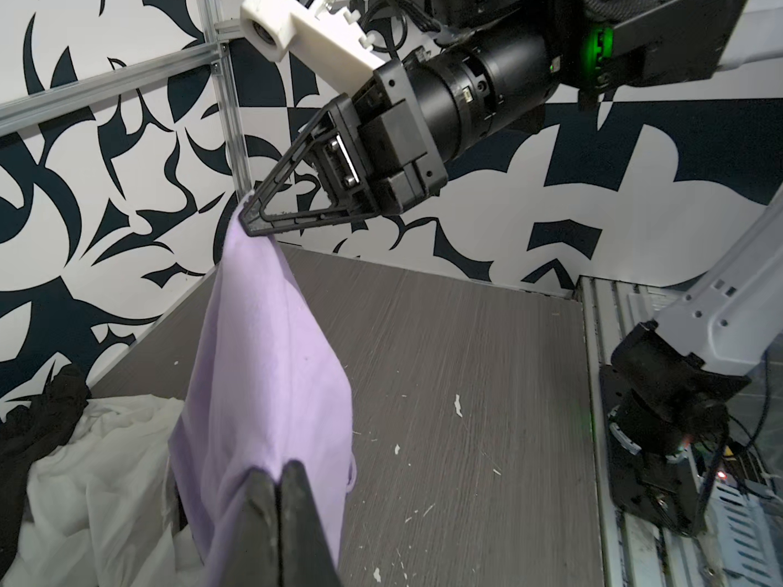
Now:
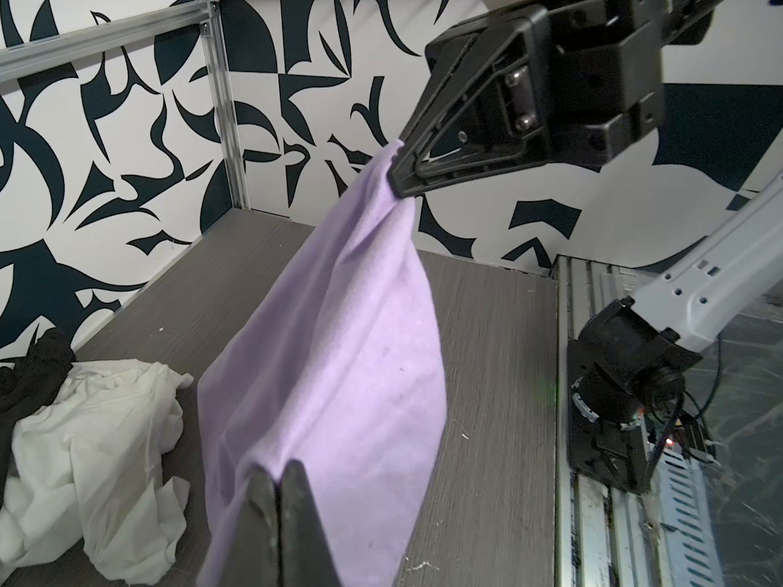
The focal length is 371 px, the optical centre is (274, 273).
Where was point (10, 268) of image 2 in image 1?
[28, 306]
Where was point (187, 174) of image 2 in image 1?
[200, 207]
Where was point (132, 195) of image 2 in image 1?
[147, 230]
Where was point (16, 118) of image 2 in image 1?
[37, 160]
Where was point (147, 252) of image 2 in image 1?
[162, 285]
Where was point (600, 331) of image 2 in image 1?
[628, 356]
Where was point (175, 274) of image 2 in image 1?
[188, 307]
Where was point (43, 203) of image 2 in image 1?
[61, 240]
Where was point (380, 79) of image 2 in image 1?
hidden
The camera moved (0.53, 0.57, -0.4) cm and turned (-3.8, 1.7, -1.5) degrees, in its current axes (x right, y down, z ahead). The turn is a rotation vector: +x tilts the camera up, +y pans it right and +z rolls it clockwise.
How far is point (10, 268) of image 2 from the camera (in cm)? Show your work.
Match in image 1: (28, 306)
Lens distortion: small
Without the rotation = (28, 306) rotated by (3.8, -1.7, 1.5) degrees = (12, 275)
Shift in y = 275 − 268 = 7 px, too small to triangulate
Depth ≈ 57.1 cm
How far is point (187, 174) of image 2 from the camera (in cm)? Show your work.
Match in image 1: (200, 207)
Lens distortion: small
Without the rotation = (200, 207) rotated by (3.8, -1.7, 1.5) degrees = (189, 179)
Shift in y = 179 − 174 = 5 px, too small to triangulate
Depth ≈ 85.2 cm
